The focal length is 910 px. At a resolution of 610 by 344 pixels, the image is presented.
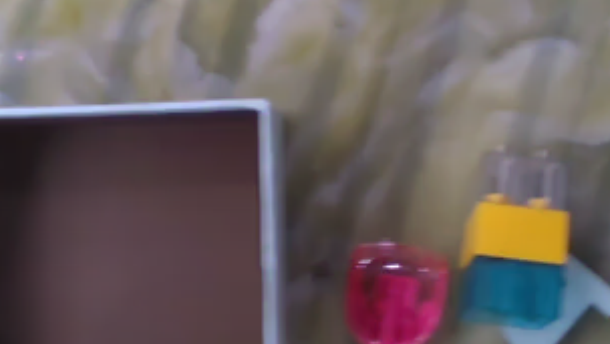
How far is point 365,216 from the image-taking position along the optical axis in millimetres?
359

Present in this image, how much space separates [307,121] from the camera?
359 millimetres

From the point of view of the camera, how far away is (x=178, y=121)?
0.359 meters

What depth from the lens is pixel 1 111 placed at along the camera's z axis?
1.021ft

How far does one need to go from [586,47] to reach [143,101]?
17.6 centimetres

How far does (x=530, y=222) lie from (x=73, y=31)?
0.625ft

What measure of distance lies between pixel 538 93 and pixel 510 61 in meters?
0.017

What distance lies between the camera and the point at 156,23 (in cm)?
36.1

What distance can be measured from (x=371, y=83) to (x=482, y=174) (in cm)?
5.7

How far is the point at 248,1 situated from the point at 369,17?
0.157 feet

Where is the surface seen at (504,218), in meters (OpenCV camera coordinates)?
(0.071, 0.016, 0.319)

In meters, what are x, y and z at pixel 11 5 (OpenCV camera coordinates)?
(-0.115, -0.065, 0.364)

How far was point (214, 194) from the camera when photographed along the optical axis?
0.359 metres

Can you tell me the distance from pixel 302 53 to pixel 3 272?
146 mm

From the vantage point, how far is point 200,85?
0.361 metres

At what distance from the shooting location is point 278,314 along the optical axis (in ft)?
0.983

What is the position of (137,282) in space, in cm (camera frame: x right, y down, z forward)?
(-6.6, 4.4, 36.1)

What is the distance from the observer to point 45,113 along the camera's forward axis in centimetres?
30.5
